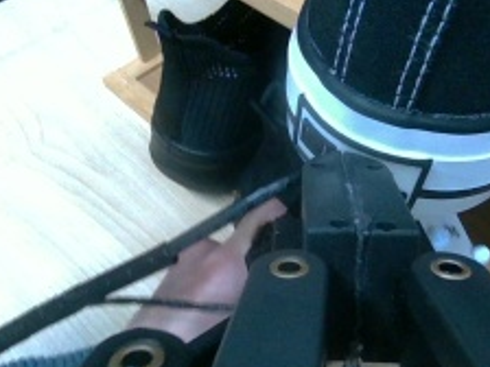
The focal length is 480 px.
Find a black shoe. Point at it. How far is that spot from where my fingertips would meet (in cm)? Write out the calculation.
Where the fingertips would meet: pixel (332, 199), depth: about 11.2 cm
Black shoe: pixel (222, 49), depth: about 27.0 cm
Forward = object depth - fingertip depth = 27.0 - 11.2 = 15.8 cm
Right of the fingertips: about -5.0 cm
Down from the fingertips: about -7.6 cm
Straight-line distance = sqrt(forward^2 + right^2 + down^2) = sqrt(15.8^2 + (-5.0)^2 + (-7.6)^2) = 18.2 cm
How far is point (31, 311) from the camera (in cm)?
20.5
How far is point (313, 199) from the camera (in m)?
0.091
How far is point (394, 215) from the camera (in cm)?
8.5
